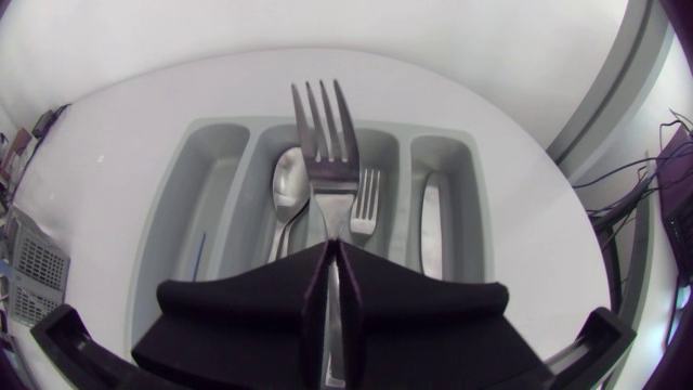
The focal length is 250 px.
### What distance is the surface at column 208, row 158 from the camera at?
~0.250 metres

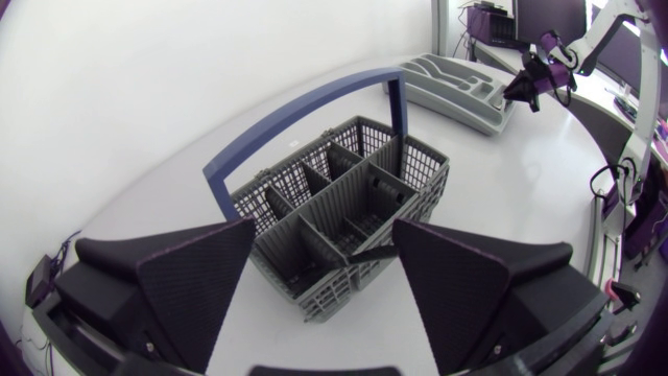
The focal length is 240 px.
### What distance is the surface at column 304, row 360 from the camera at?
~0.207 metres

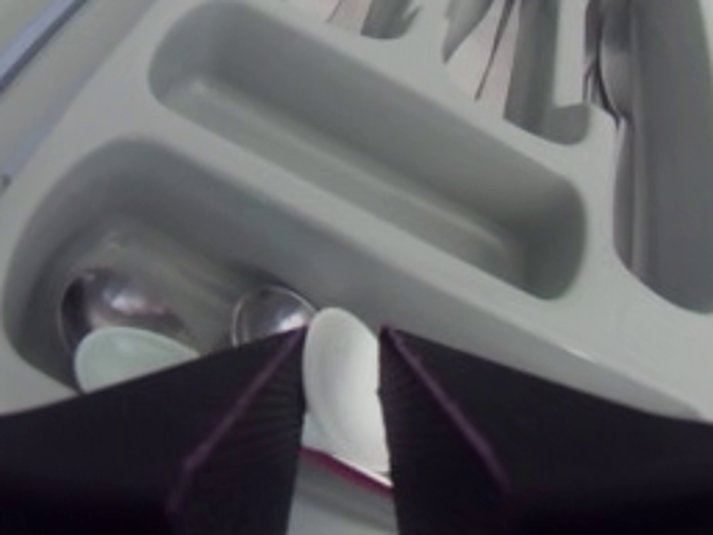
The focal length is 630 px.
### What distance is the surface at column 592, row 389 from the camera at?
~0.162 metres

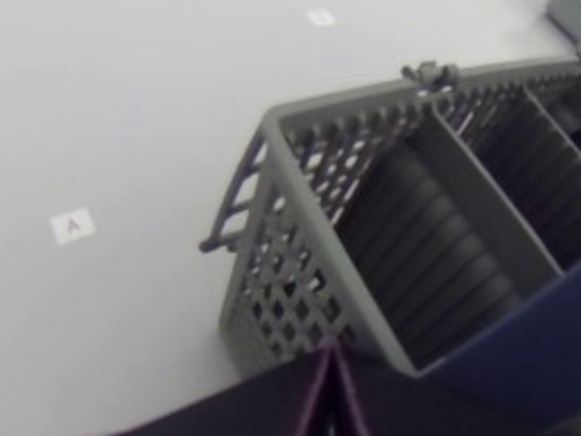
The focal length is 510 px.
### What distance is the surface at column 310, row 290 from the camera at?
~0.121 metres

